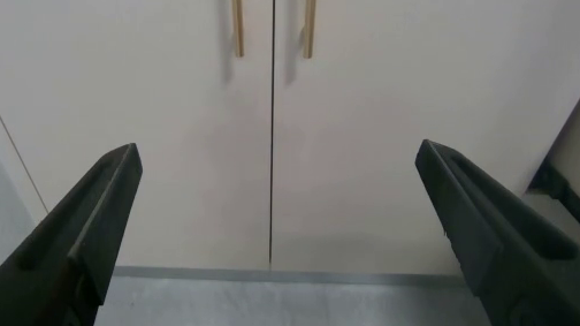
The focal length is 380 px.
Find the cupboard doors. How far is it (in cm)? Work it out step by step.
Location: (404, 131)
Endpoints: (275, 116), (567, 116)
Apparent span = 567 - 275 = 292 px
Physical span ≈ 40.0 cm
Depth = focal length × physical span / apparent span = 380 × 40.0 / 292 = 52.1 cm
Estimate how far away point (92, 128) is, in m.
0.560
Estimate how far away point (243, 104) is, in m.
0.523
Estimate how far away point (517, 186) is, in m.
0.590
